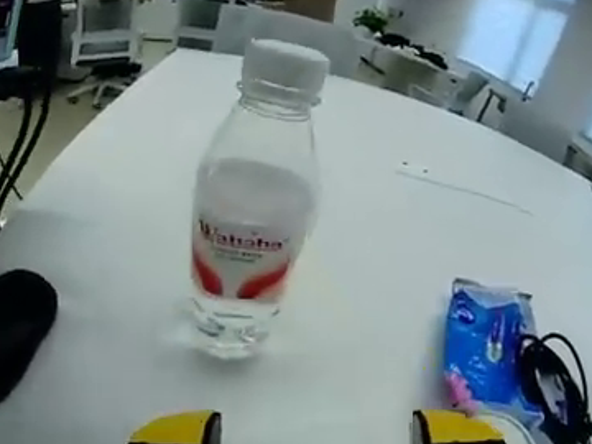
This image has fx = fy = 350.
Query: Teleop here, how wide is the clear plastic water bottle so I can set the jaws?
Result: 5.0 centimeters
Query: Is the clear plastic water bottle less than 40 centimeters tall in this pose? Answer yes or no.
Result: yes
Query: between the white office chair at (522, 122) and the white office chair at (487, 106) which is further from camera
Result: the white office chair at (487, 106)
